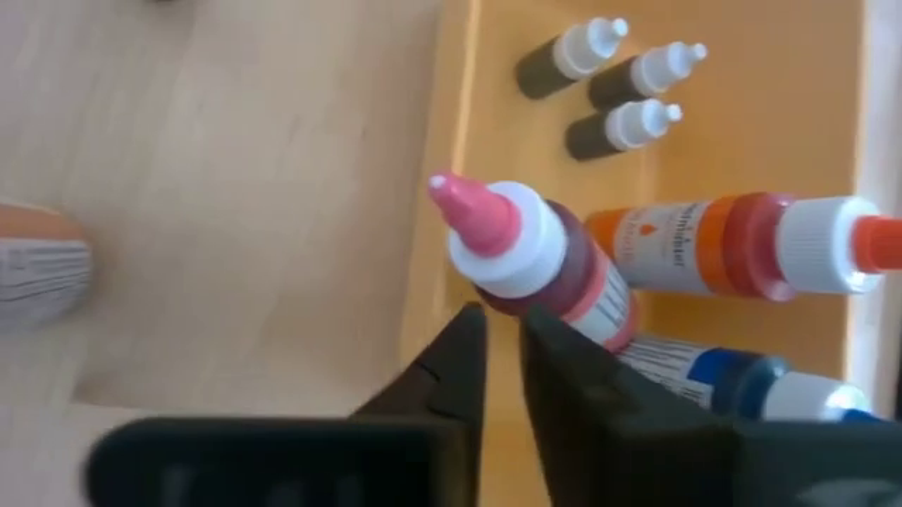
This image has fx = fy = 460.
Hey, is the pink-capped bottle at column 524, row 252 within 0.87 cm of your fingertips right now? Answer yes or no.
No.
